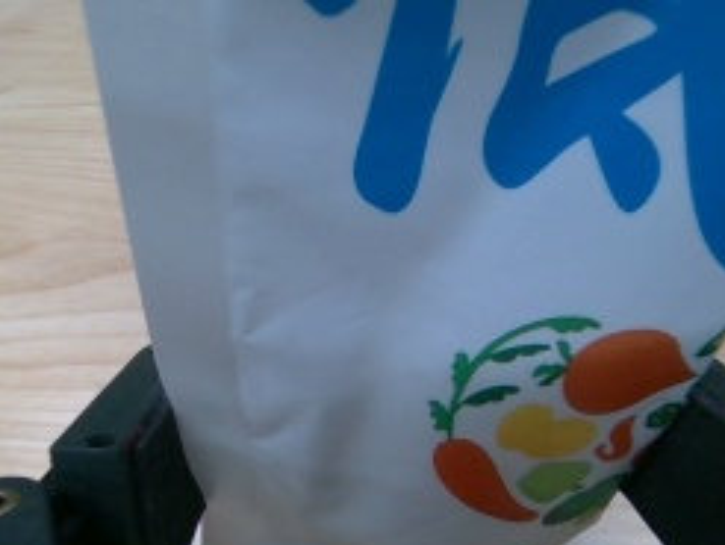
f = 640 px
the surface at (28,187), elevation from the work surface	0.0 centimetres
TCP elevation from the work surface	4.0 centimetres
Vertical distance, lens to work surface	12.9 centimetres
